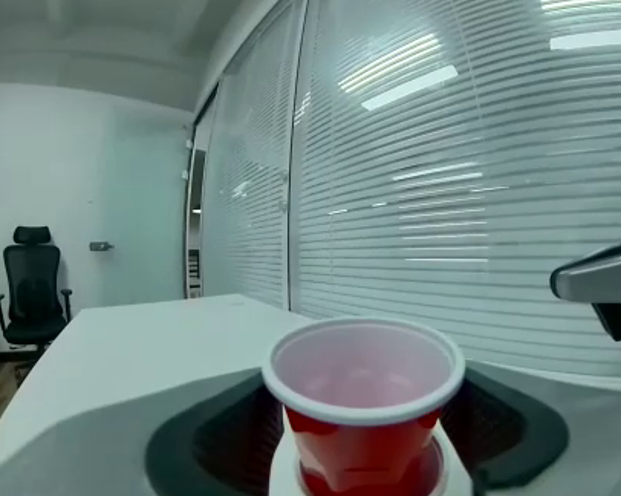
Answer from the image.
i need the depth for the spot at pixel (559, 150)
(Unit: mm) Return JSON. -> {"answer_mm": 223}
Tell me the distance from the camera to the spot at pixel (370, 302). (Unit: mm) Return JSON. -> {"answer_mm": 503}
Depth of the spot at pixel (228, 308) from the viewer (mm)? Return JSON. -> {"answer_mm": 770}
